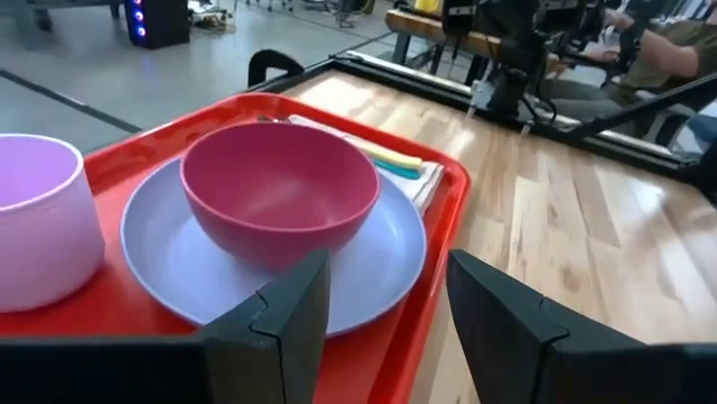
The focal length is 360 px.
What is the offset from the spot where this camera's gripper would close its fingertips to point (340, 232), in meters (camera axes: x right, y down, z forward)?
(-0.024, -0.001, 0.136)

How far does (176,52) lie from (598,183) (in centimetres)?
332.8

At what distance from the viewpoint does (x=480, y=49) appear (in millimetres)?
1568

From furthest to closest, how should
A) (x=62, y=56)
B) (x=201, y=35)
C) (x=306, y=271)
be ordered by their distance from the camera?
1. (x=201, y=35)
2. (x=62, y=56)
3. (x=306, y=271)

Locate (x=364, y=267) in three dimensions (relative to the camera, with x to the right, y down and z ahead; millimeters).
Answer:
(3, 54, 320)

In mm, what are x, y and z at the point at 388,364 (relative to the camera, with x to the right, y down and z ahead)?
(19, 111, 253)

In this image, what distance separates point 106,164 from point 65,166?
0.135 metres

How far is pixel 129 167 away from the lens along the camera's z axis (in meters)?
0.380

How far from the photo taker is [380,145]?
20.20 inches

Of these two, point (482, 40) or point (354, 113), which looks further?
point (482, 40)

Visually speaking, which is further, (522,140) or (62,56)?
(62,56)

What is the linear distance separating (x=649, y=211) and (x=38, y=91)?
9.449ft

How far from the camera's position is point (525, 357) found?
0.065 metres

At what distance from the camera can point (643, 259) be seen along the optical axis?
0.425 m

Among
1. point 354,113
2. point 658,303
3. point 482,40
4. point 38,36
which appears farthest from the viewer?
point 38,36

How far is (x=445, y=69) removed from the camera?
3.009 meters

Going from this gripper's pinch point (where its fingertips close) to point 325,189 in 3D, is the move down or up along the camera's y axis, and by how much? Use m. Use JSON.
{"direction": "up", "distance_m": 0.034}

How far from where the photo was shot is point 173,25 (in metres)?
2.966

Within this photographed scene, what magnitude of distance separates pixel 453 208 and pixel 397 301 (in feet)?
0.604

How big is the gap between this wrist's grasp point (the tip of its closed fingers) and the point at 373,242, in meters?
0.239

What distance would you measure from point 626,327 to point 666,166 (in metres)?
0.474

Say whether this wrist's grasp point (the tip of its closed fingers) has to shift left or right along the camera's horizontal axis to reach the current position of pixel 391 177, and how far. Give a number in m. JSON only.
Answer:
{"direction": "right", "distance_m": 0.027}

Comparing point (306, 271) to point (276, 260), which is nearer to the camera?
point (306, 271)

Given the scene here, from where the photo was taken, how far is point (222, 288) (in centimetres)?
27.3

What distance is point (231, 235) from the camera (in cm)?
23.1

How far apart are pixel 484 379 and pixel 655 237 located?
1.734 feet

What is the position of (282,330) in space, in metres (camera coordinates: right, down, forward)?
(-0.013, 0.021, 0.062)
